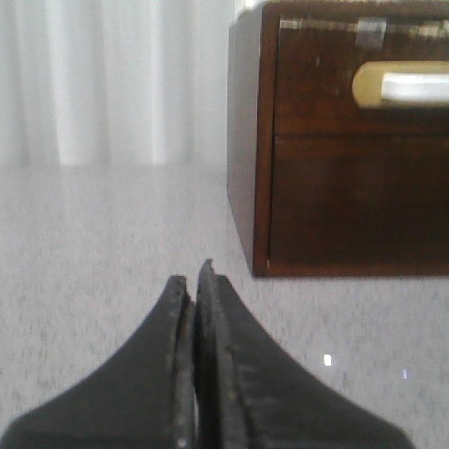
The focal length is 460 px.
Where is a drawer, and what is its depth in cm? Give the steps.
Pixel: (379, 205)
Opposite edges: (383, 136), (384, 273)
Size in pixels = sqrt((384 - 383)**2 + (273 - 136)**2) = 137 px
Physical size ~ 11.4 cm
Depth = focal length * physical size / size in pixels = 460 * 11.4 / 137 = 38.3 cm
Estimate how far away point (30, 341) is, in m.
0.301
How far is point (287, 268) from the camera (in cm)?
37.8
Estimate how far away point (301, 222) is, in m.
0.366
